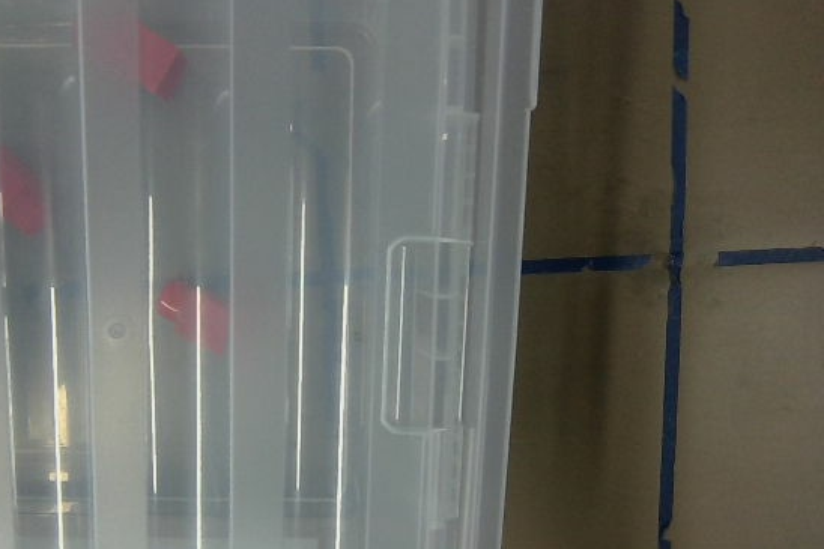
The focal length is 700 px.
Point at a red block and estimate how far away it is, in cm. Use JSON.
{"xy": [200, 301], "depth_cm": 30.6}
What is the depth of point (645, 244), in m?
0.476
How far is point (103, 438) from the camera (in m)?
0.317
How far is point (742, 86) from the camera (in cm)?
46.1
